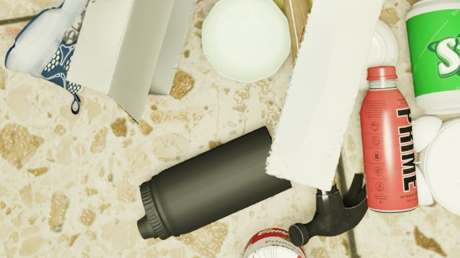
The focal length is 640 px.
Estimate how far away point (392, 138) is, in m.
0.761
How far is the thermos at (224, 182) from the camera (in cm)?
81.8
